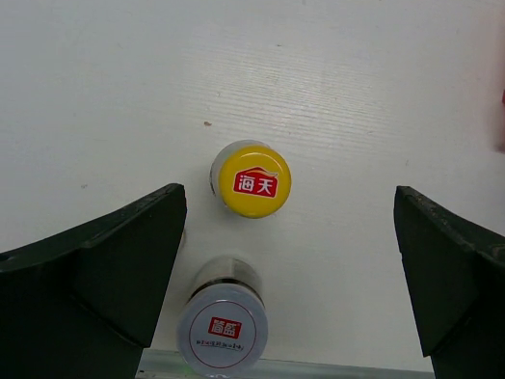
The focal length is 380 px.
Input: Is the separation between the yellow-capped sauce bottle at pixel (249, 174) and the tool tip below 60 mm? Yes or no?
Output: yes
